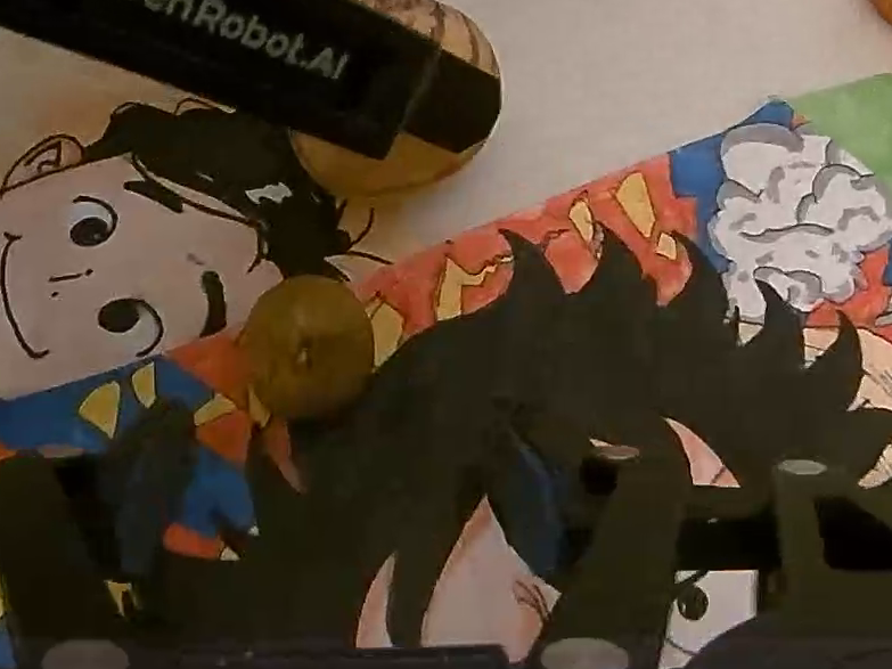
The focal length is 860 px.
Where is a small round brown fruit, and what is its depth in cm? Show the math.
Pixel: (311, 349)
Opposite edges: (288, 279), (329, 415)
Size in the image = √((329 − 288)² + (415 − 279)²) = 142 px
Physical size ≈ 2.9 cm
Distance = focal length × physical size / size in the image = 860 × 2.9 / 142 = 17.6 cm
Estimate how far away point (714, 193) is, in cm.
21.5
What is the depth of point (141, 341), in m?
0.189
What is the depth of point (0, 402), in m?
0.173
